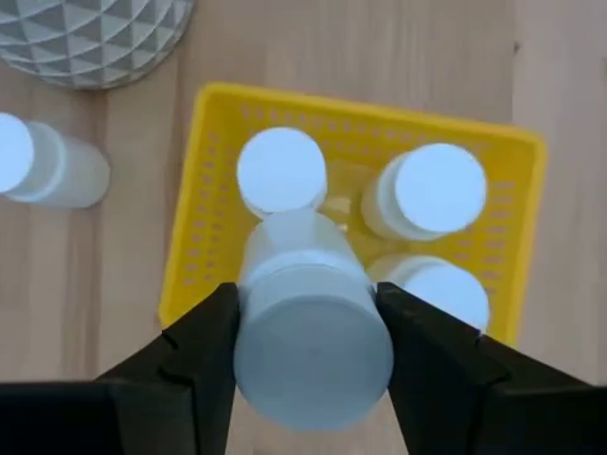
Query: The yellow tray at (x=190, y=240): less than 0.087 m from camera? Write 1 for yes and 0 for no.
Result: 0
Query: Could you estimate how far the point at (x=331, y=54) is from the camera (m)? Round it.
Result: 0.24 m
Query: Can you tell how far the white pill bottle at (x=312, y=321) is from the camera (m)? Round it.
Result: 0.08 m
